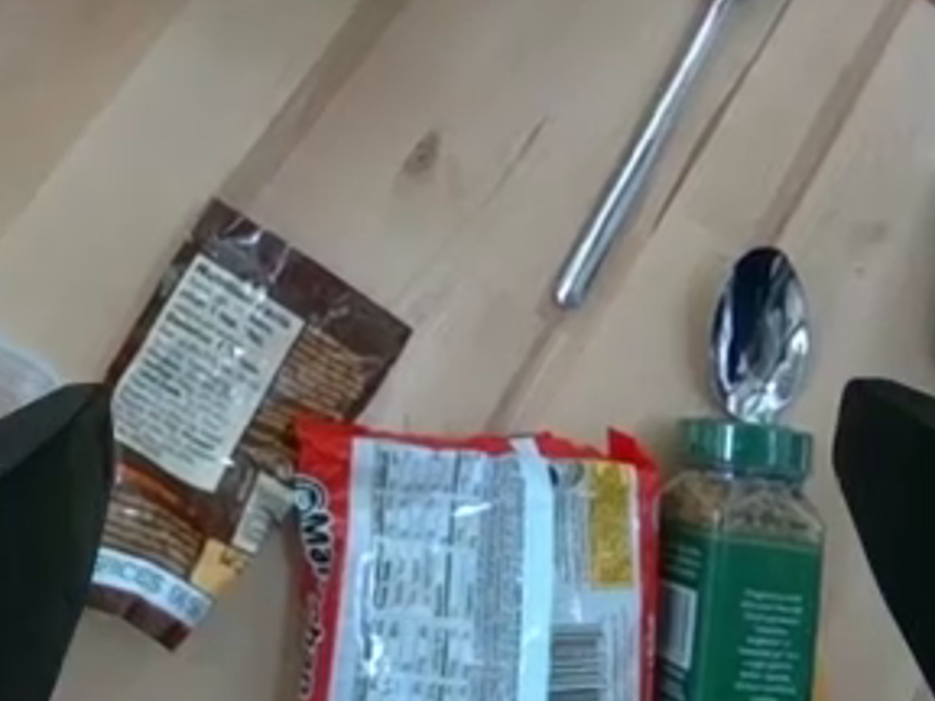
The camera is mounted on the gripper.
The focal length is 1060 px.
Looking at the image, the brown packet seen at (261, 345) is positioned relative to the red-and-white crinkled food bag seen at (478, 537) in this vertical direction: up.
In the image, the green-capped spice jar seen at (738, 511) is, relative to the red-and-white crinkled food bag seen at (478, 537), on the right.
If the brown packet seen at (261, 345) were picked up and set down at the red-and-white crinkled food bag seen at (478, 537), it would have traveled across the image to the right.
